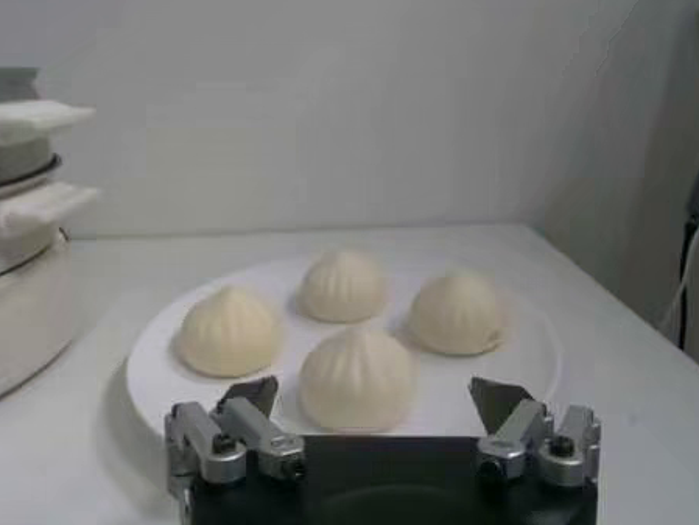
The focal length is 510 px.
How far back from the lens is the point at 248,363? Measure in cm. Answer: 36.6 cm
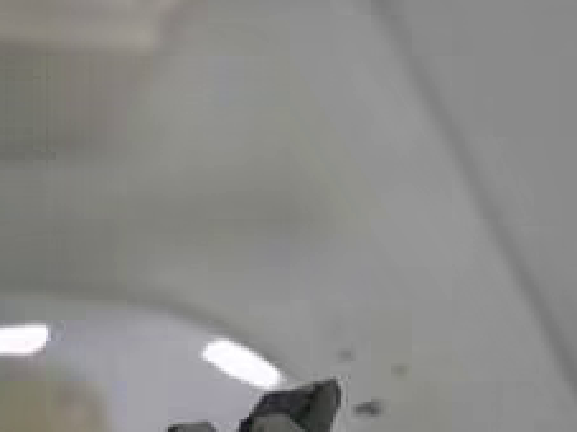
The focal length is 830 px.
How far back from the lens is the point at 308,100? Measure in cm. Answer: 44.2 cm
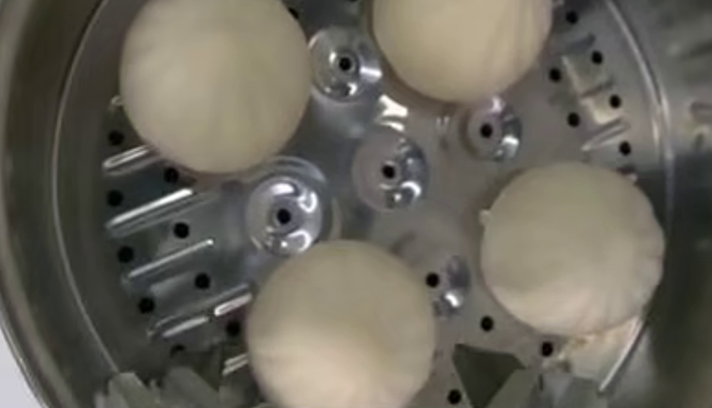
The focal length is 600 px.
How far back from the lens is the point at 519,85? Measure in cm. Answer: 28.4 cm
